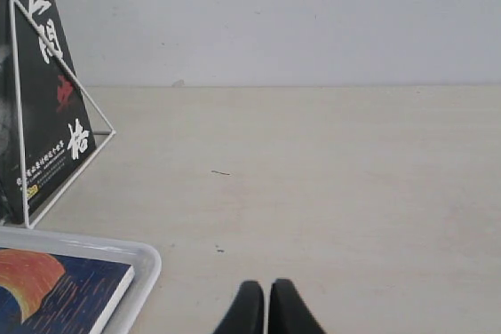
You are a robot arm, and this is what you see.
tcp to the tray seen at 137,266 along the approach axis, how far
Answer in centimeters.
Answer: 20.5 centimeters.
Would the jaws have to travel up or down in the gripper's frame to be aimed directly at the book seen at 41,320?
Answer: Down.
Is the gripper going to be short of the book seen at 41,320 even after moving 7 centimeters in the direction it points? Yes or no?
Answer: Yes.
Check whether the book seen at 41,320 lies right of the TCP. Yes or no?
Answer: No.
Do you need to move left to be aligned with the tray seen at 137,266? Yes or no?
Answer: Yes.
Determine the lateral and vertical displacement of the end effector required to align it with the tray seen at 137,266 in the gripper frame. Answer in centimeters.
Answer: Left 10.2 centimeters, down 10.2 centimeters.
